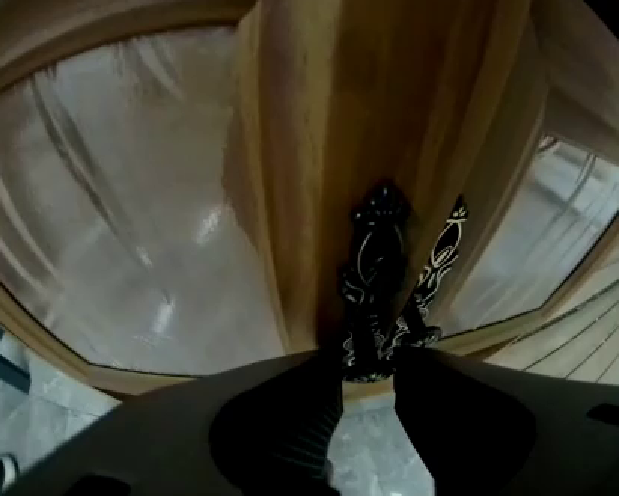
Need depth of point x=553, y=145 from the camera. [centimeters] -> 5.4
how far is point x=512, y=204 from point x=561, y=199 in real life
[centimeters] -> 4.2
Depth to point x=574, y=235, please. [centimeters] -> 9.4
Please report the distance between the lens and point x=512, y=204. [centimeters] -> 7.5
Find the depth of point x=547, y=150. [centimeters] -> 5.6
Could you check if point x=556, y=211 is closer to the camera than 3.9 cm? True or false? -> False.
